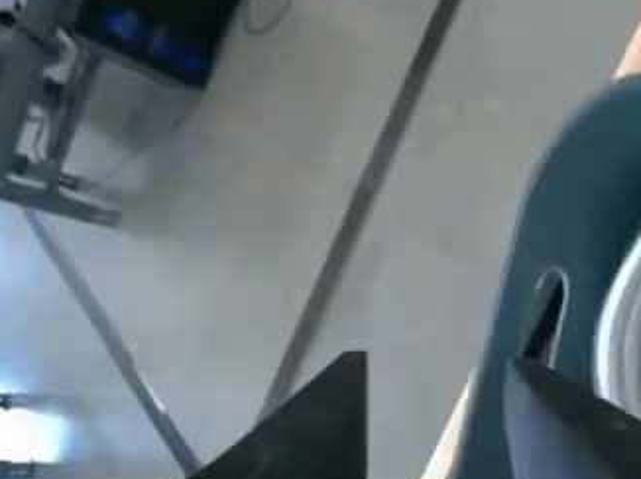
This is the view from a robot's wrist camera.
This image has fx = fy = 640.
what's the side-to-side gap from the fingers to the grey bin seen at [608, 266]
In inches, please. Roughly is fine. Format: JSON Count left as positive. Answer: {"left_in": -2}
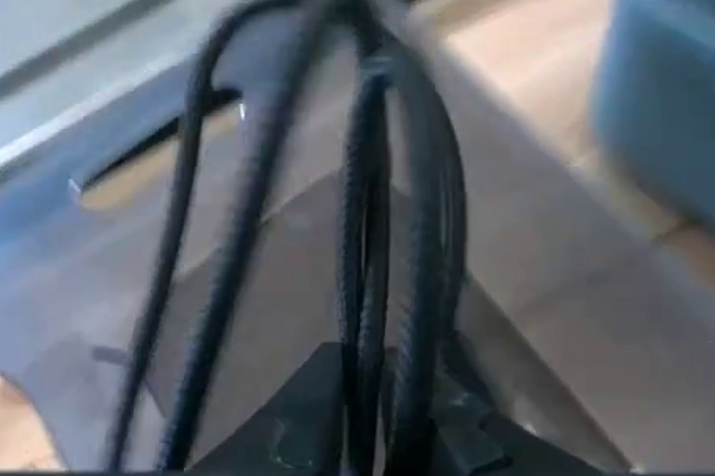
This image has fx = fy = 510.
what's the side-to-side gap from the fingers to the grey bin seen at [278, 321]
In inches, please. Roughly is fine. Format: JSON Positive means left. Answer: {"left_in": 1}
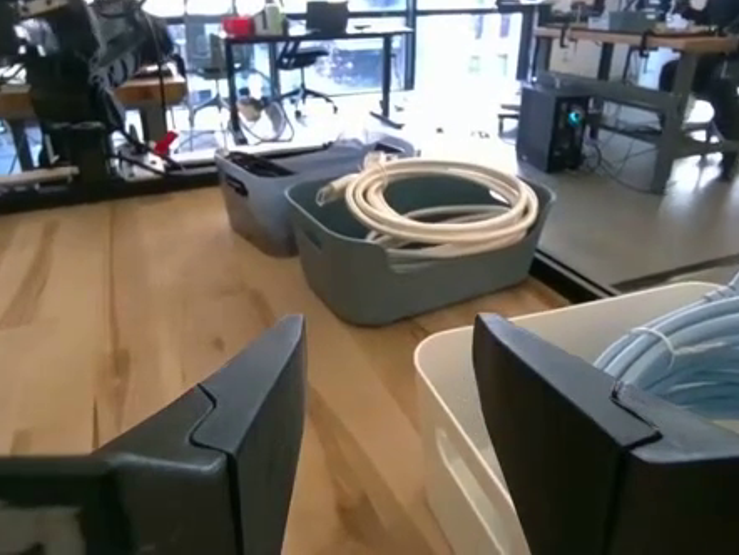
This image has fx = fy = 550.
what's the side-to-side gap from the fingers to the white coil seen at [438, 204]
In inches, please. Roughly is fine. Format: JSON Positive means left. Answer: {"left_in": -3}
